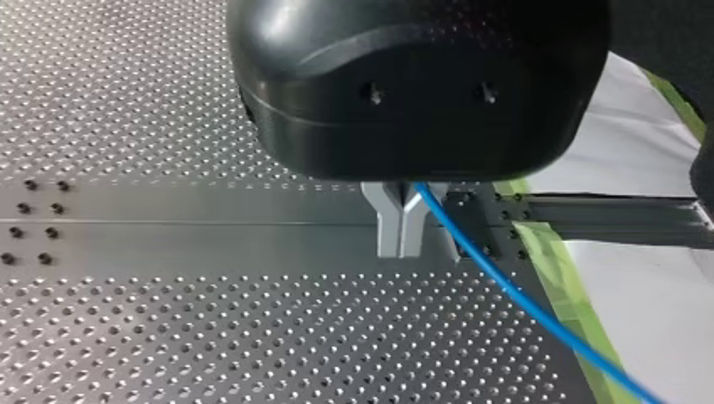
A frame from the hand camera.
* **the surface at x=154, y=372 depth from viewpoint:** 43.3 centimeters.
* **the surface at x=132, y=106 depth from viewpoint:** 62.2 centimeters.
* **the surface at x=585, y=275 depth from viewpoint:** 60.5 centimeters.
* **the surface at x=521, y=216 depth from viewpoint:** 64.5 centimeters.
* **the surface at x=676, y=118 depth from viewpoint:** 87.5 centimeters.
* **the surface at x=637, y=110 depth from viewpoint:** 86.7 centimeters.
